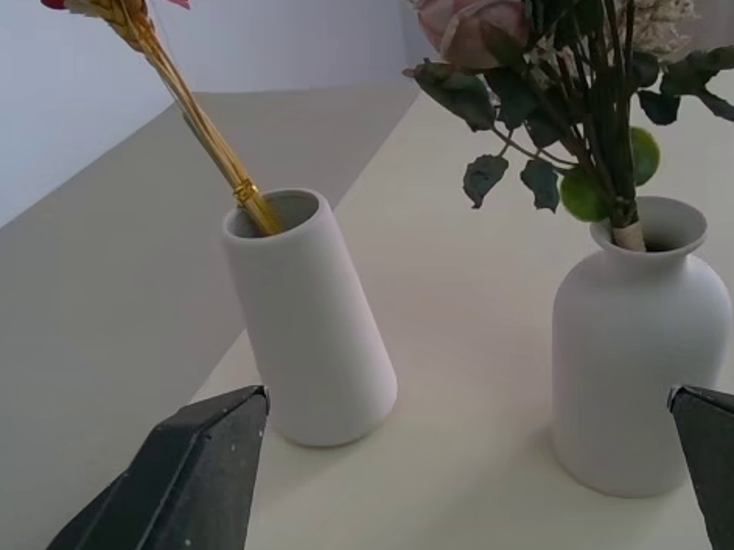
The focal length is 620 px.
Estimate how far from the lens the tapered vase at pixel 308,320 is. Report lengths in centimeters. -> 32.1 centimeters
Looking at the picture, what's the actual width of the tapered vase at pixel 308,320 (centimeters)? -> 7.0 centimeters
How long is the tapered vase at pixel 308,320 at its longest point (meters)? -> 0.152 meters
